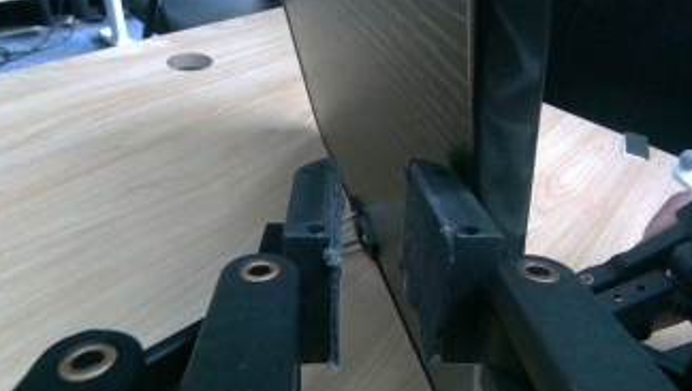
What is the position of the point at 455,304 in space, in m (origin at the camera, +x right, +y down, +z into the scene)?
(0.019, 0.019, 0.080)

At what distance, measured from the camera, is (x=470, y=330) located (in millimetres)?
82

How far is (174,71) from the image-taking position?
19.25 inches

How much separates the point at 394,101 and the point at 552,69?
125.4 centimetres

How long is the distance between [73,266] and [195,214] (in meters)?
0.082

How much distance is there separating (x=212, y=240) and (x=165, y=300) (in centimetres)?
5.3

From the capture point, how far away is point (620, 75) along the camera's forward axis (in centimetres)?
114.8

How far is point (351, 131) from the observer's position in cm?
25.2

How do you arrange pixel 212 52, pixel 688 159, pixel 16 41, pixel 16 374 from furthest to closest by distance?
pixel 16 41 > pixel 212 52 > pixel 16 374 > pixel 688 159

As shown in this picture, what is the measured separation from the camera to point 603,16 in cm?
112.1

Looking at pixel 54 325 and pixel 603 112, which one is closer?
pixel 54 325

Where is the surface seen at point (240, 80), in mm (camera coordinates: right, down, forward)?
(-114, -124, 491)

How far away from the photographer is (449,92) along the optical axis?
0.094 m

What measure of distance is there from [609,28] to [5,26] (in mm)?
2192

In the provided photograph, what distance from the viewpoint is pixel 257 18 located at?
640 mm

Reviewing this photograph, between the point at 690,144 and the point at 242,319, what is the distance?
134.7 centimetres

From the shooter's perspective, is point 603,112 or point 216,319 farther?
point 603,112

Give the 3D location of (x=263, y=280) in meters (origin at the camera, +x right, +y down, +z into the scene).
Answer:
(-0.013, 0.013, 0.070)

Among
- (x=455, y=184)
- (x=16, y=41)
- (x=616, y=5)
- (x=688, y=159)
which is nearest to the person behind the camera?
(x=455, y=184)

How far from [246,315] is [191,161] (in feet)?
1.088

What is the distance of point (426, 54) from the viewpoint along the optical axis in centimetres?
10.0

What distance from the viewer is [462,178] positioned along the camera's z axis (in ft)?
0.328

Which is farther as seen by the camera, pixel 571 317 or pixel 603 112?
pixel 603 112
